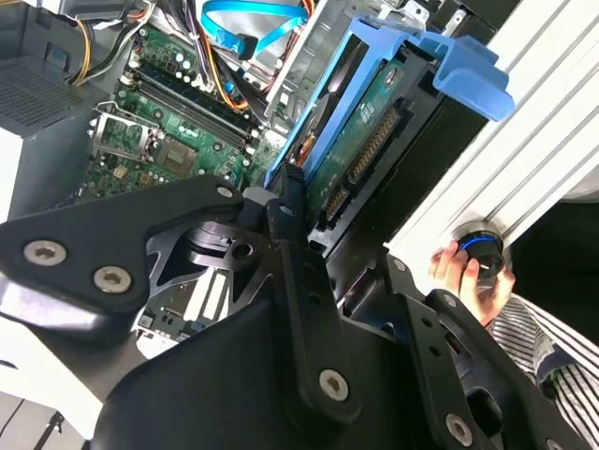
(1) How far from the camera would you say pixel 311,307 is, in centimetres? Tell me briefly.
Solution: Pixel 311,307 is at a depth of 7.8cm.
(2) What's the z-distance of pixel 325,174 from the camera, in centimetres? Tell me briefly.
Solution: Pixel 325,174 sits 13.7cm from the camera.
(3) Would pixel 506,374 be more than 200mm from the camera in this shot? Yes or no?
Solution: no
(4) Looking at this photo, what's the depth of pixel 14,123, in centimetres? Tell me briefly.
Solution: Seen from the camera, pixel 14,123 lies at a depth of 30.4cm.
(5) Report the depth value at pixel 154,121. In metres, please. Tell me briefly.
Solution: Looking through the camera, pixel 154,121 is about 0.427m away.
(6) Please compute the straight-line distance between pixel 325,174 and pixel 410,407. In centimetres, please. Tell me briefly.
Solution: Measured in 3D, the distance from pixel 325,174 to pixel 410,407 is 8.5cm.
